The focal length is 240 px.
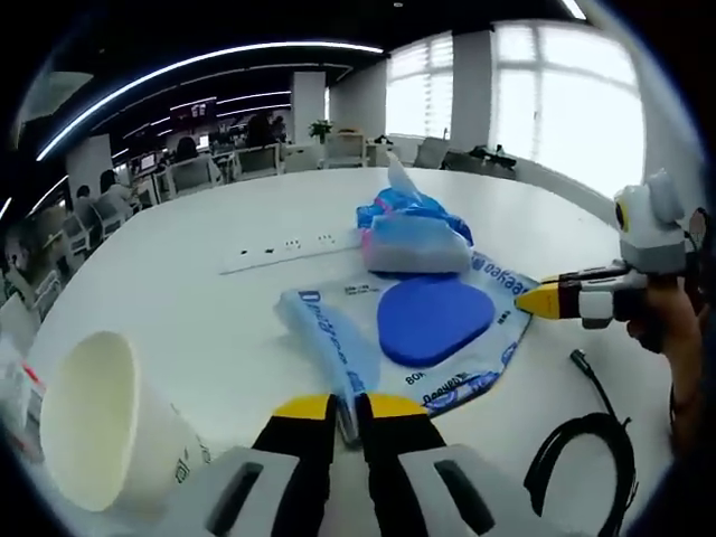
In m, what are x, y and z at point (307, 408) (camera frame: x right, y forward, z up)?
(-0.020, 0.088, -0.052)

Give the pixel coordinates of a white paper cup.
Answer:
[100,421]

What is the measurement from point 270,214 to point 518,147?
2.50 metres

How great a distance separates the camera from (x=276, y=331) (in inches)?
6.90

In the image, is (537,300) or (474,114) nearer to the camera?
(537,300)

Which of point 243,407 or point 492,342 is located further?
point 492,342

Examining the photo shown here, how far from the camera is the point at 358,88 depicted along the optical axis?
4166 mm

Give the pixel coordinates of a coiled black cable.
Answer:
(587,449)

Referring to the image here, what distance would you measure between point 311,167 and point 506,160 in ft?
7.84

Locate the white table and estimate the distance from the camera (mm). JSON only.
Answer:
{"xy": [168, 281], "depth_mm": 227}

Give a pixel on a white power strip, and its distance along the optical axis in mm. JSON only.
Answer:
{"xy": [290, 248], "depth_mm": 284}

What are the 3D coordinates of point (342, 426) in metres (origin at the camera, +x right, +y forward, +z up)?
(-0.006, 0.108, -0.075)

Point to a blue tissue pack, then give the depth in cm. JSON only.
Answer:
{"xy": [414, 229], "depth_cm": 19.9}

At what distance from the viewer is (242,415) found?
11.6 cm

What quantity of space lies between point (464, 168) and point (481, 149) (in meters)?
0.29

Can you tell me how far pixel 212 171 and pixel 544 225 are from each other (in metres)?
2.64

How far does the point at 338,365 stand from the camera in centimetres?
13.1

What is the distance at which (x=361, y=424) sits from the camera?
0.286ft

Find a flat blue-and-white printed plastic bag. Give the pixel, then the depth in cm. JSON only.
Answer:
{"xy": [327, 338], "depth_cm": 14.9}

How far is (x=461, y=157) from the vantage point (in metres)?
2.00

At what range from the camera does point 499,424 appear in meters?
0.11

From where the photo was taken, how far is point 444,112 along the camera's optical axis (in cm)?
249.6

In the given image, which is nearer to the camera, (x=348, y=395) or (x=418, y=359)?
(x=348, y=395)
